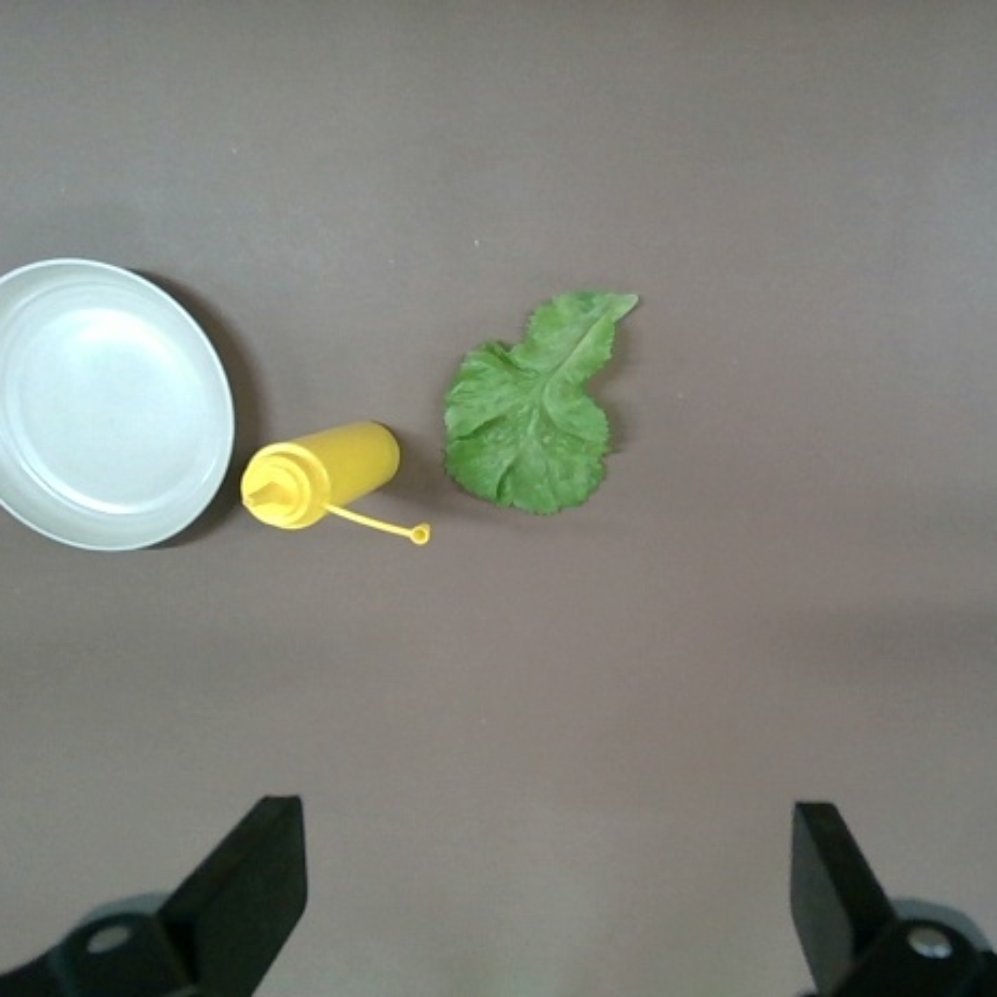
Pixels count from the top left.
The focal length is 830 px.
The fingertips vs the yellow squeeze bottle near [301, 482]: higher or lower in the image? Lower.
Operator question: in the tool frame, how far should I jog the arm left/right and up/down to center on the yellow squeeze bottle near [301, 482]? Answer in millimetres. Left 150 millimetres / up 47 millimetres.
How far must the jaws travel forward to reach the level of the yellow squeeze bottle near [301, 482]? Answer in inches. Roughly 11.2 inches.
